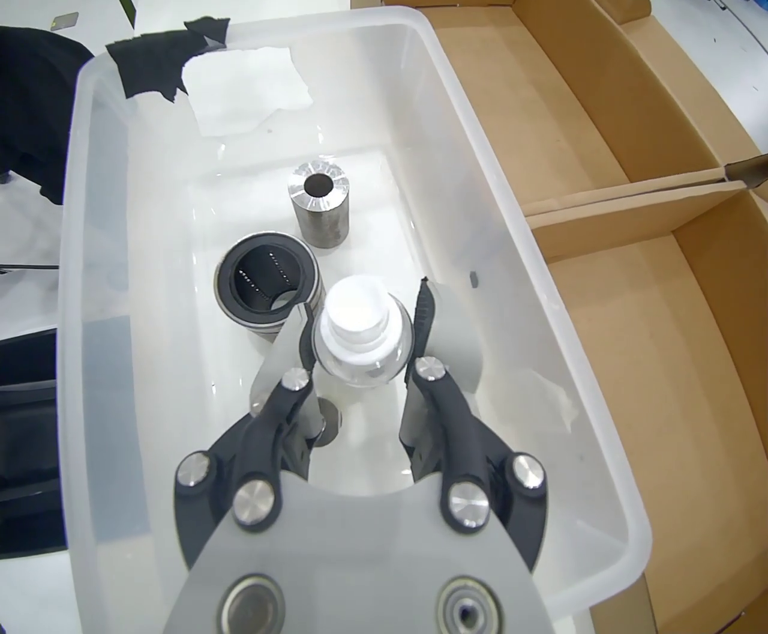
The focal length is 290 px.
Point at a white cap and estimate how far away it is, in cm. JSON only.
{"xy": [361, 320], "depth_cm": 8.8}
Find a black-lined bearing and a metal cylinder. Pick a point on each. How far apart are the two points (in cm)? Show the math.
Black-lined bearing: at (270, 271), depth ≈ 16.8 cm
Metal cylinder: at (318, 185), depth ≈ 18.2 cm
Offset in the image plane ≈ 6.2 cm
Depth offset = 18.2 - 16.8 = 1.4 cm
Straight-line distance = √(offset in the image plane² + depth offset²) = √(6.2² + 1.4²) = 6.4 cm
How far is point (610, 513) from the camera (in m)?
0.103
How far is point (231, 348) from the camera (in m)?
0.197
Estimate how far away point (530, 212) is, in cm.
16.3
